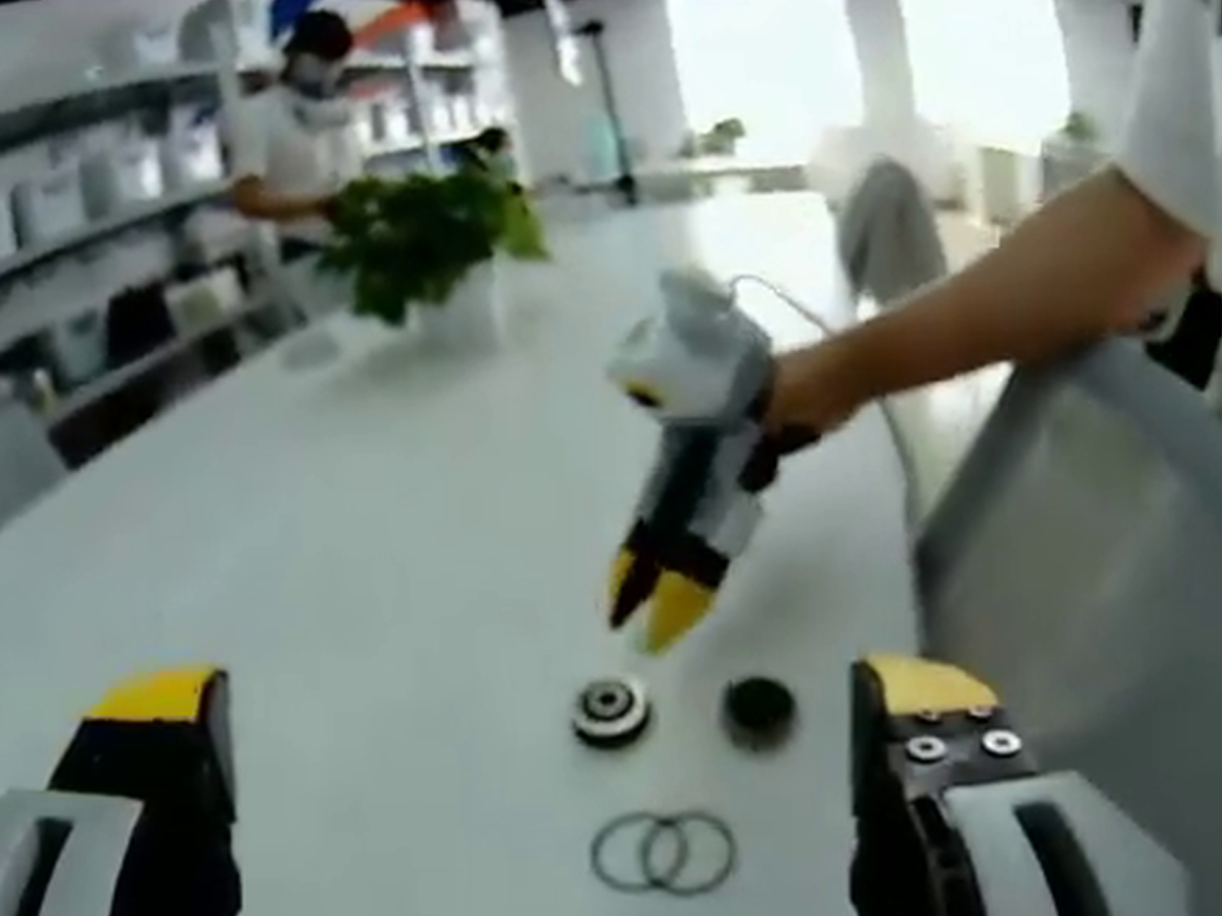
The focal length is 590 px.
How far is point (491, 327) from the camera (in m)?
0.950
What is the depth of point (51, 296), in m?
1.921
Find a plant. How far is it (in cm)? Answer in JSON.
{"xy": [413, 235], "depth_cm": 82.8}
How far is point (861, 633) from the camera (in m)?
0.299
